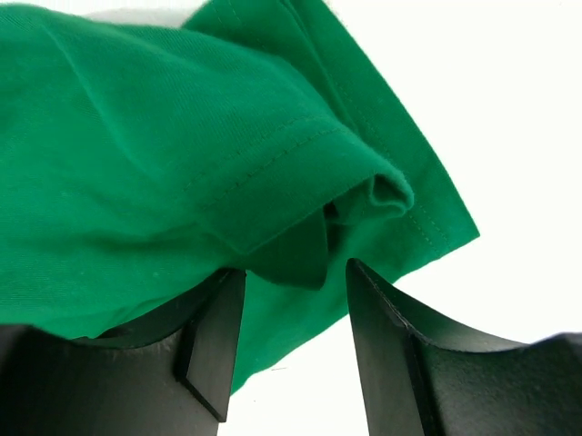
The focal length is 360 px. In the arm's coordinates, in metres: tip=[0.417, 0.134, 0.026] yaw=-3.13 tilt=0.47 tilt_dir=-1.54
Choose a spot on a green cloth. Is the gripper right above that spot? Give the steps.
Green cloth: pixel (239, 138)
Spot straight below the gripper: (294, 266)
Error right in the image ~ -0.014 m
Error up in the image ~ 0.058 m
Image right, in the arm's axes = (cos(yaw), sin(yaw)) = (cos(-3.13), sin(-3.13)) = (-1.000, -0.012)
Image up, in the arm's axes = (-sin(yaw), cos(yaw)) = (0.012, -1.000)
Move = error right * image right + error up * image up = -0.014 * (-1.000, -0.012) + 0.058 * (0.012, -1.000) = (0.015, -0.058) m
Target = tip + move = (0.417, 0.134) + (0.015, -0.058) = (0.432, 0.076) m
Length of the move = sqrt(0.015**2 + (-0.058)**2) = 0.060 m
Lined up (within 0.02 m)? 0.060 >= 0.02, so no
